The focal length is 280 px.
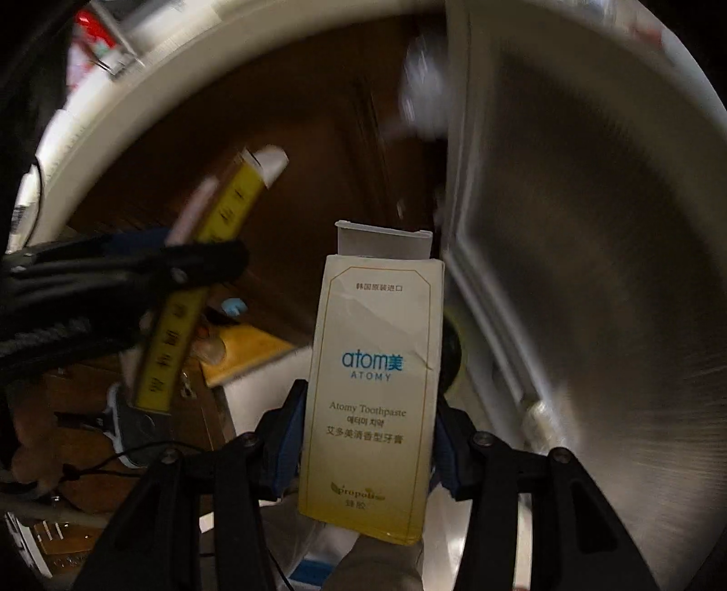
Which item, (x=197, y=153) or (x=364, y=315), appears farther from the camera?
(x=197, y=153)

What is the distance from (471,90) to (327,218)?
0.735ft

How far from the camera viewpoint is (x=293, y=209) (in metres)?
0.285

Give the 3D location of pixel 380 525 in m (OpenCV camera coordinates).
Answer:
(0.006, 0.082, 0.083)

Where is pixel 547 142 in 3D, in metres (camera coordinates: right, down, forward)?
(0.109, -0.100, 0.116)

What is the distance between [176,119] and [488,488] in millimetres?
255

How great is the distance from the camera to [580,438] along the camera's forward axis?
20.0 centimetres

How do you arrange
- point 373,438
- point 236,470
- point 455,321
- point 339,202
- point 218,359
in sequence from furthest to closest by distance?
point 218,359
point 455,321
point 339,202
point 373,438
point 236,470

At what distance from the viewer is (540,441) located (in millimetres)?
253

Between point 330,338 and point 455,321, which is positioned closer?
point 330,338

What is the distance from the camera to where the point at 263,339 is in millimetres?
728

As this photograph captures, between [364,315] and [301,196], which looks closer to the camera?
[364,315]

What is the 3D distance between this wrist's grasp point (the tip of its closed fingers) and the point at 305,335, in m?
0.508

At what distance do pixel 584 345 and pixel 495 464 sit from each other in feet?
0.583

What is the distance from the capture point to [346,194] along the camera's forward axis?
0.299m

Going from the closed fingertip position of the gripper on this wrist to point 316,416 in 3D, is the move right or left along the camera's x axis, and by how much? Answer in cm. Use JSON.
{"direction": "left", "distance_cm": 1.9}

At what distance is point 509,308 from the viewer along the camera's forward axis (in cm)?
28.6

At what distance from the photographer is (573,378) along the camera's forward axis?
0.653ft

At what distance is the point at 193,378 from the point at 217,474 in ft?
2.532

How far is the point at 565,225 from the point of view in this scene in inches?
5.67

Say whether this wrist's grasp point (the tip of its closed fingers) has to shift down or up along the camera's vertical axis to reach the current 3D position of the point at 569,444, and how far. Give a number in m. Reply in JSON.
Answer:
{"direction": "down", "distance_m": 0.113}

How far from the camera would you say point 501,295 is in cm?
29.1

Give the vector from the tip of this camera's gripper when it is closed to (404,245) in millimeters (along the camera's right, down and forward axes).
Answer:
(19, -68, 5)

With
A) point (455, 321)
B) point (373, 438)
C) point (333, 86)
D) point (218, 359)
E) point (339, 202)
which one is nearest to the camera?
point (373, 438)

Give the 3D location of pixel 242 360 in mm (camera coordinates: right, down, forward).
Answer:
(-341, 140, 723)

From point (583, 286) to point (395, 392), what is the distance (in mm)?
160

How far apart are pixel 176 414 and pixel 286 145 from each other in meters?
0.631
